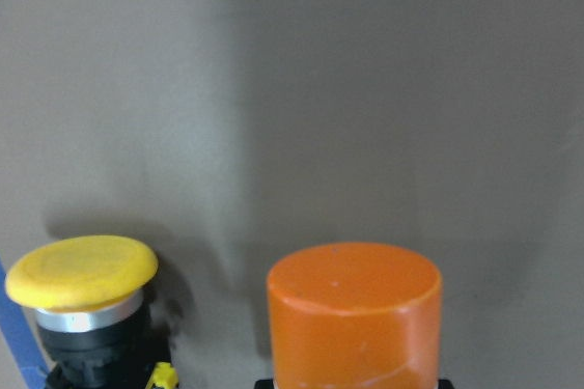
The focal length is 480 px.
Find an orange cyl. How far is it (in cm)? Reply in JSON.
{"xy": [353, 335], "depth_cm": 11.0}
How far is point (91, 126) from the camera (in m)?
0.144
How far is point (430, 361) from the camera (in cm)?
12.2
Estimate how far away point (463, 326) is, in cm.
16.9
